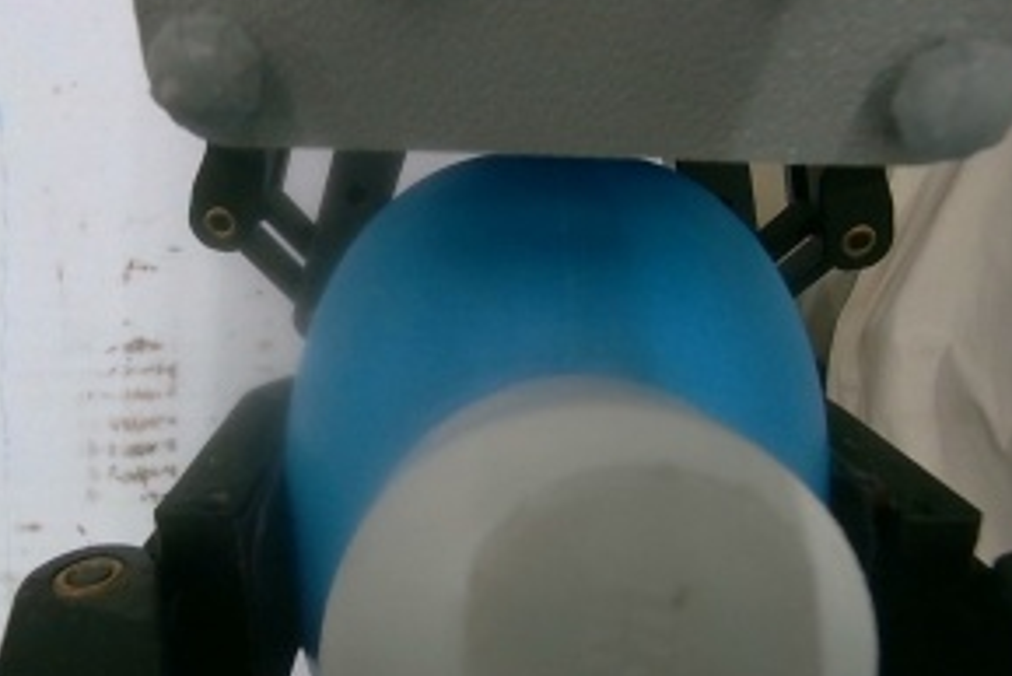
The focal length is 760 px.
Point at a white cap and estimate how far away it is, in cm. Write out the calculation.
Pixel: (597, 632)
Opposite edges: (333, 590), (862, 584)
Apparent size = sqrt((862 - 333)^2 + (590 - 584)^2) = 529 px
Physical size ≈ 4.3 cm
Distance = focal length * physical size / apparent size = 760 * 4.3 / 529 = 6.2 cm
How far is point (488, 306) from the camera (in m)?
0.075
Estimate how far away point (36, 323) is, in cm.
32.6
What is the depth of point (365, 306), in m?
0.080
